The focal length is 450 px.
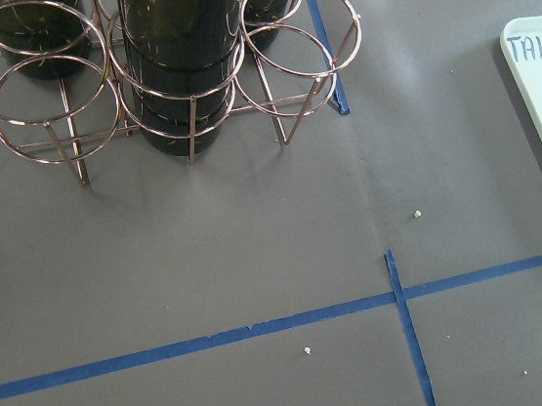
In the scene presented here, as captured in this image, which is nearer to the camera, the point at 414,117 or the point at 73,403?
the point at 73,403

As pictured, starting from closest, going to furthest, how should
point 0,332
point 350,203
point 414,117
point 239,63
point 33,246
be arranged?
point 239,63
point 0,332
point 33,246
point 350,203
point 414,117

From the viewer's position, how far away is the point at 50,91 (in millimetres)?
385

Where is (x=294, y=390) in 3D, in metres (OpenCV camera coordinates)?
(0.018, 0.147, 0.353)

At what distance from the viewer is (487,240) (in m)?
0.427

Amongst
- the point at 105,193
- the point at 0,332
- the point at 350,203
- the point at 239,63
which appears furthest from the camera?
the point at 350,203

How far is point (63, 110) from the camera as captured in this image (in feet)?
1.256

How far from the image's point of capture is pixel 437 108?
1.511 ft

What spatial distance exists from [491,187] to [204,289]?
0.294 metres

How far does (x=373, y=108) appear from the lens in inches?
17.54

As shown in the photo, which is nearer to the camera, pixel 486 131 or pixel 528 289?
pixel 528 289

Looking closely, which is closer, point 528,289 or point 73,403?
point 73,403

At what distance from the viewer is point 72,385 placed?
12.78 inches

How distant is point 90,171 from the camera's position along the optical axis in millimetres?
373

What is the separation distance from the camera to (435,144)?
1.468 feet

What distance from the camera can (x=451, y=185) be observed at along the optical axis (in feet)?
1.434

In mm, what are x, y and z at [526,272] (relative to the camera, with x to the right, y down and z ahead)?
(240, 66, 425)

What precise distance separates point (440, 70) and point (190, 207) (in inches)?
11.76

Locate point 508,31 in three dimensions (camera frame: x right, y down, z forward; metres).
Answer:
(0.262, -0.190, 0.502)

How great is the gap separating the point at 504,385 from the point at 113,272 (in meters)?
0.341

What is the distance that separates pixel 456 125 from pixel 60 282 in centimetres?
39.1

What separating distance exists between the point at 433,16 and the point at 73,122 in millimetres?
386

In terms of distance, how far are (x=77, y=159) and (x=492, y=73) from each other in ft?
1.395
